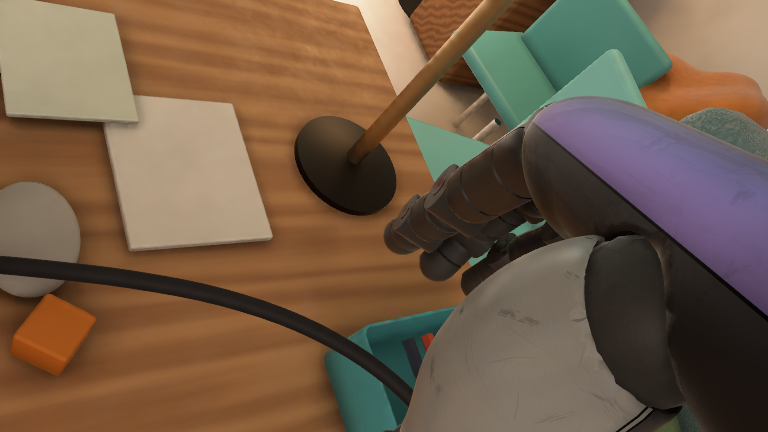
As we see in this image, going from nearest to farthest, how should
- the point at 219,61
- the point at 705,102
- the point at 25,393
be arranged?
the point at 25,393, the point at 219,61, the point at 705,102

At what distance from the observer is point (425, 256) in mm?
354

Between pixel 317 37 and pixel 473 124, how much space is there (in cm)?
171.7

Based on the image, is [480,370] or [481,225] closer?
[480,370]

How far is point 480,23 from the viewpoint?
669 mm

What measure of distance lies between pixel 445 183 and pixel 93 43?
636mm

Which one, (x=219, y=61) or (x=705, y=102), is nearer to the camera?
(x=219, y=61)

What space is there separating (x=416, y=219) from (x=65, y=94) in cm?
55.5

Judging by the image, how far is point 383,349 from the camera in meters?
0.764

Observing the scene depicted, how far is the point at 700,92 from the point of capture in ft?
6.014

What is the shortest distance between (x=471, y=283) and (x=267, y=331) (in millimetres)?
398

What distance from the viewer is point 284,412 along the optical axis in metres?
0.648

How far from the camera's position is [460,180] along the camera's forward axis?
10.26 inches

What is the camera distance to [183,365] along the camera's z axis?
0.611 metres

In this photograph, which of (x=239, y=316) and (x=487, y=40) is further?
(x=487, y=40)

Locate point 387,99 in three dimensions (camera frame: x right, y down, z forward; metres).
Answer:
(0.007, -0.217, 1.054)

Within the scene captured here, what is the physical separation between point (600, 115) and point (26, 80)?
2.254ft

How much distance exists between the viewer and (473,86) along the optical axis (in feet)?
9.112

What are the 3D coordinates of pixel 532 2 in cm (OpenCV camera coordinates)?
(61.0, -87.7, 232.6)

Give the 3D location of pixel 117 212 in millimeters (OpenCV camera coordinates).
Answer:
(-308, -4, 654)

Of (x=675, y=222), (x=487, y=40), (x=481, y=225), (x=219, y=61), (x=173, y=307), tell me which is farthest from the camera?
(x=487, y=40)

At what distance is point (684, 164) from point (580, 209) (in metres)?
0.031

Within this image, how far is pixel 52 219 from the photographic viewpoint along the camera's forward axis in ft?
1.895
